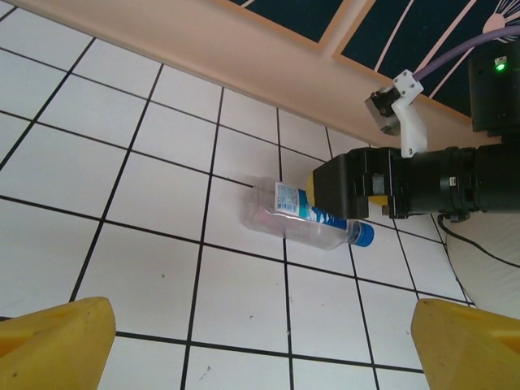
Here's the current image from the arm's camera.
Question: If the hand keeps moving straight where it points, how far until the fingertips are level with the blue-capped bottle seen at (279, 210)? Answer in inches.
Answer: Looks like 9.3 in.

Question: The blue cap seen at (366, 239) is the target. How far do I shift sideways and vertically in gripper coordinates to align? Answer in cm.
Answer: Shift 13.0 cm right and 15.2 cm down.

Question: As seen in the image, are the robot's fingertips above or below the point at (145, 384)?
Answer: In the image, the robot's fingertips are above the point at (145, 384).

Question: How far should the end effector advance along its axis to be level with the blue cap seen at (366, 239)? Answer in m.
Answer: Looks like 0.265 m.

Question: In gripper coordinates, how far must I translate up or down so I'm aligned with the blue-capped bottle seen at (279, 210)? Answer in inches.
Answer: It's 3.8 in down in the gripper's frame.

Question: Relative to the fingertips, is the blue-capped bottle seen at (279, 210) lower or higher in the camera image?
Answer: The blue-capped bottle seen at (279, 210) is higher in the camera image.

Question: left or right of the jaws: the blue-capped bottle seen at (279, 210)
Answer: Hmm, right.

